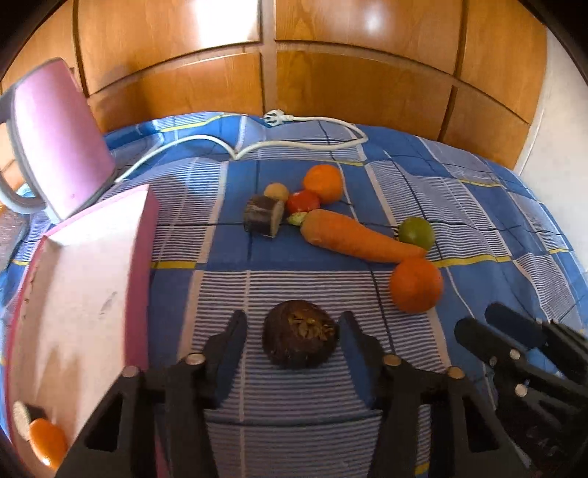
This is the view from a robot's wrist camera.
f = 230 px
Say the depth of the dark round beet-like vegetable seen at column 300, row 338. Say it as you would aloud.
Eleven centimetres.
How far does the red tomato seen at column 303, row 202 lie from the point of view of this shot? Say it as you would aloud.
Nineteen centimetres.
Is it the small yellowish fruit seen at column 276, row 191 or the carrot seen at column 357, row 237 that's closer to the camera?
The carrot.
Give me the depth of point column 132, row 260. Say it as you would aloud.
Twelve centimetres.
Can you tell how far point column 118, row 282 is from the camera? Say it as you would aloud.
Fifteen centimetres.
Give me the depth of the blue checked cloth seen at column 294, row 287. Say it as you would aloud.
Sixteen centimetres.
Is it the case that point column 455, row 200 is closer to the camera than point column 254, row 301?
No.
Please report the distance between the lens and point column 156, row 281. Say it as you would aloud.
Fifteen centimetres.
